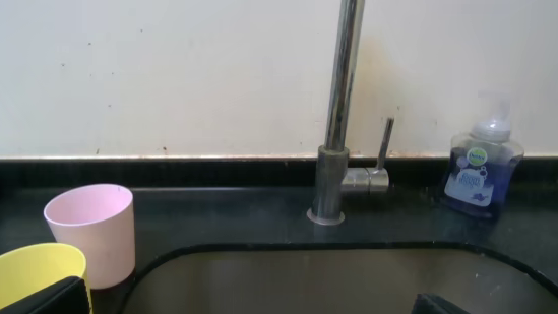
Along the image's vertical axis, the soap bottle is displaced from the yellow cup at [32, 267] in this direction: up.
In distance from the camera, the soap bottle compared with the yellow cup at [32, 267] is farther.
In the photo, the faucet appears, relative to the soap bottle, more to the left.
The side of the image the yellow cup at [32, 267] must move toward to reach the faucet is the right.
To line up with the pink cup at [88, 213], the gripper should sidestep left.
